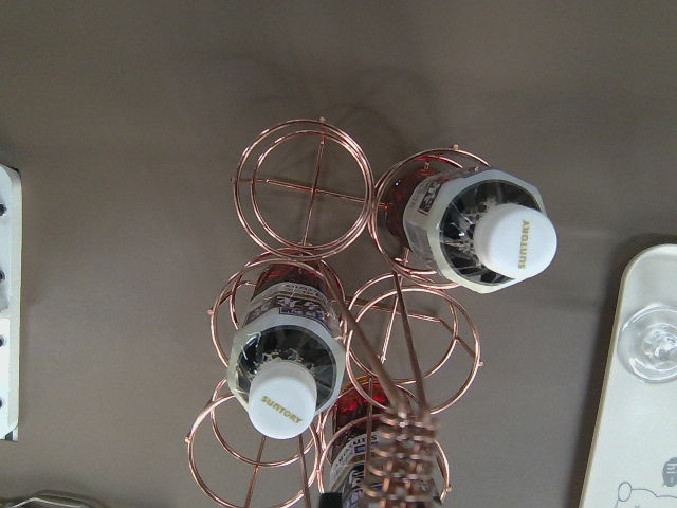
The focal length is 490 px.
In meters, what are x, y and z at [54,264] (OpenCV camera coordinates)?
(-0.253, 0.006, 0.437)

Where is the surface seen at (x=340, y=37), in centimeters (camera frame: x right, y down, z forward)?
(0.1, -17.7, 39.6)

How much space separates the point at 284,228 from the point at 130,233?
135 mm

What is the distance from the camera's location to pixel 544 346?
16.76 inches

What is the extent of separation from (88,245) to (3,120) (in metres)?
0.13

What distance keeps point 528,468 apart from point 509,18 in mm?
385

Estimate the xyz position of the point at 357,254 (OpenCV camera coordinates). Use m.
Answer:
(0.015, -0.002, 0.422)

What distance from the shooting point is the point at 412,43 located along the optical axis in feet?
1.29

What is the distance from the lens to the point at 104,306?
0.44 m

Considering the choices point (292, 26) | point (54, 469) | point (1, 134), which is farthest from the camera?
point (54, 469)

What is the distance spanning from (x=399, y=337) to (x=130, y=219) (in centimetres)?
25.6

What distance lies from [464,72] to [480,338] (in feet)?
0.73

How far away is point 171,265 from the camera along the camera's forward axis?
43.2 cm

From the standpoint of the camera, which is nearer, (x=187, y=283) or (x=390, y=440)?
(x=390, y=440)

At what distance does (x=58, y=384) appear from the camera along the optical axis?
45.5cm

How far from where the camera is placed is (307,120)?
407mm

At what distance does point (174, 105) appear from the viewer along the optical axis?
41.1 centimetres

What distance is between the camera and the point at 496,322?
425 mm

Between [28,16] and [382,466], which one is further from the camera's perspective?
[28,16]

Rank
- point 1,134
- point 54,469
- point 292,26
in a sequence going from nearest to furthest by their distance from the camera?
point 292,26, point 1,134, point 54,469

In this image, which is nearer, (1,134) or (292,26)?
(292,26)

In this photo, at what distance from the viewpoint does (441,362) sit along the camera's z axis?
16.97 inches

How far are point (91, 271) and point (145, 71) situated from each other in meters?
0.18
